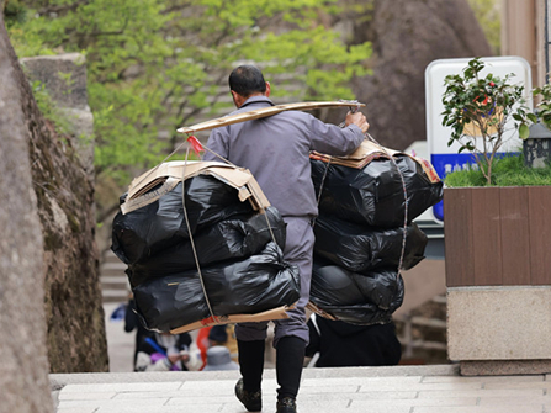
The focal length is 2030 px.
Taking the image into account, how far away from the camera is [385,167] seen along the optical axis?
10.9 metres

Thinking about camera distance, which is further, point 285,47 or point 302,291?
point 285,47

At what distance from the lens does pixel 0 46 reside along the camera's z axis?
5327 mm

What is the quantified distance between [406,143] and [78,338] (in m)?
31.8

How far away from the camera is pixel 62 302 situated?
17955 millimetres

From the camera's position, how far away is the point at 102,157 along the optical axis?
29.6m

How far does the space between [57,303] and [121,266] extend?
32862 mm

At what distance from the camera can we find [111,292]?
4922 cm

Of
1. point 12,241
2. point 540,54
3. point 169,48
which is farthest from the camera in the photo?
point 169,48

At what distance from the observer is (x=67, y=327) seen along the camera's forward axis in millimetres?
18127

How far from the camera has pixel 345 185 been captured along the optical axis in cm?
1078

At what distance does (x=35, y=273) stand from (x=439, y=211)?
1414 centimetres

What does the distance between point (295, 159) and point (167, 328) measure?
1.27 meters

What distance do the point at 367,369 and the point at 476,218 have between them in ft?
4.30

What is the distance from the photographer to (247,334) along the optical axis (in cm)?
1044

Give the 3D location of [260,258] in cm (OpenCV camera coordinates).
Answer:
(-7, 24, 937)

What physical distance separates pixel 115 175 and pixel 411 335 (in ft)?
33.3

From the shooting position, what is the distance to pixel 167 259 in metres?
9.48

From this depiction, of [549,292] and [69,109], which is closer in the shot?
[549,292]

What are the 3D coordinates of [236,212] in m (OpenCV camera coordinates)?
(-0.19, 0.03, 9.55)

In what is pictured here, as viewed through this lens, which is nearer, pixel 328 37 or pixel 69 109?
pixel 69 109

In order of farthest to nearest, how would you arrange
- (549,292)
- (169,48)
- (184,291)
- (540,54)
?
(169,48), (540,54), (549,292), (184,291)

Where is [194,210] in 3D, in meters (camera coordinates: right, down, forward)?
(-0.38, 0.02, 9.41)
